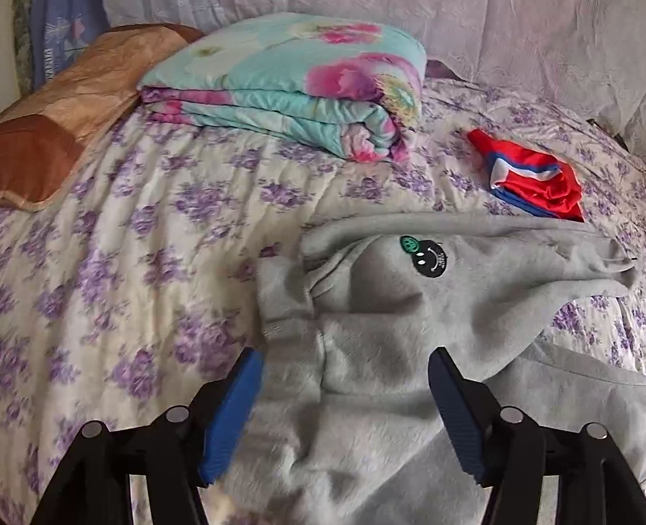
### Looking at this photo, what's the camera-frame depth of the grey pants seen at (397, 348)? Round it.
Maybe 21 centimeters.

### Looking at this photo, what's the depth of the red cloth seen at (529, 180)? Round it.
Maybe 44 centimeters.

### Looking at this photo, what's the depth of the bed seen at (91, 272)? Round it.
Maybe 25 centimeters.

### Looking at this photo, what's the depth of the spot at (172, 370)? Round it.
Maybe 22 centimeters.

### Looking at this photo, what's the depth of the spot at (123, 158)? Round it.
Maybe 35 centimeters.

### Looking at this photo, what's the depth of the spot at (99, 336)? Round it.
Maybe 22 centimeters.

